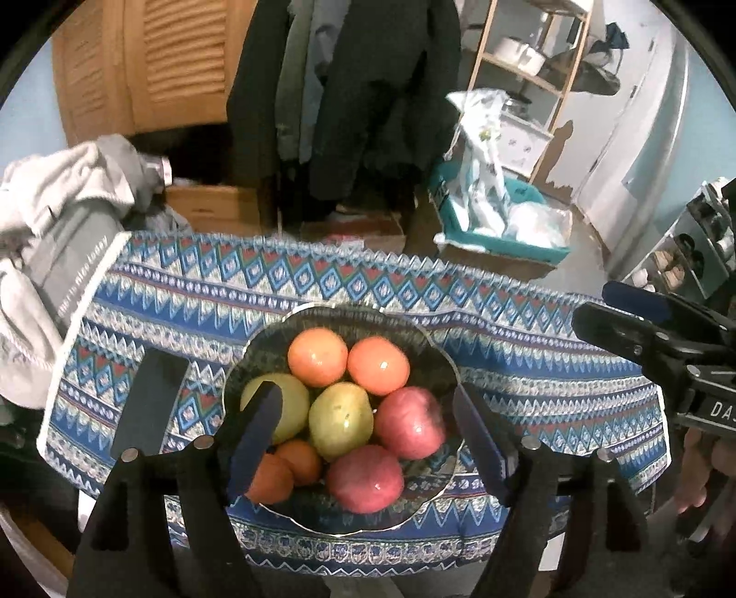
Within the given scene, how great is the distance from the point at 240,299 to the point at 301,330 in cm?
11.1

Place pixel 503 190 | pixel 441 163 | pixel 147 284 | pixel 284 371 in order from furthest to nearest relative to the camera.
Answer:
1. pixel 441 163
2. pixel 503 190
3. pixel 147 284
4. pixel 284 371

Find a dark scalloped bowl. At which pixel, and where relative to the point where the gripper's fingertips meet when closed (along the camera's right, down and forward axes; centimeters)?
(430,354), offset (7.1, 1.4, 17.0)

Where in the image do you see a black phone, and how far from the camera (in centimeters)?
(150, 405), 24.5 centimeters

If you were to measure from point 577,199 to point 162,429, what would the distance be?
2331mm

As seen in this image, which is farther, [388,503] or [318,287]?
[318,287]

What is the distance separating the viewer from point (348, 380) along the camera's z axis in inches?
11.59

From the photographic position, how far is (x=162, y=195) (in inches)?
25.32

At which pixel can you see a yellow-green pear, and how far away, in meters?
(341, 421), 0.237 meters

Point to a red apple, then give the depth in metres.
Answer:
(366, 479), 0.197 metres

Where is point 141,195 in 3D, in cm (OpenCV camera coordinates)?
(-56.3, -28.7, 49.6)

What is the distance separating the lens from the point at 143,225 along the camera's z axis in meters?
0.563

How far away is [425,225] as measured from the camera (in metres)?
0.651

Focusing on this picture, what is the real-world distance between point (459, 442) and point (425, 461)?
52mm

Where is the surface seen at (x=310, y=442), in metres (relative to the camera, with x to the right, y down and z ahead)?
(-0.052, 0.126, 0.243)

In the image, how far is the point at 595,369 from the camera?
1.273ft

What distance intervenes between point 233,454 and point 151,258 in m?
0.394

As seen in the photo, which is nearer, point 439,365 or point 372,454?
point 372,454

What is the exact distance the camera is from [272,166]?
0.521 meters

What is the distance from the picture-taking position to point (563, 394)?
35.0 centimetres

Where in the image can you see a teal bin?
(497, 230)

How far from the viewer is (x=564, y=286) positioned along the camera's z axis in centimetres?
105.1
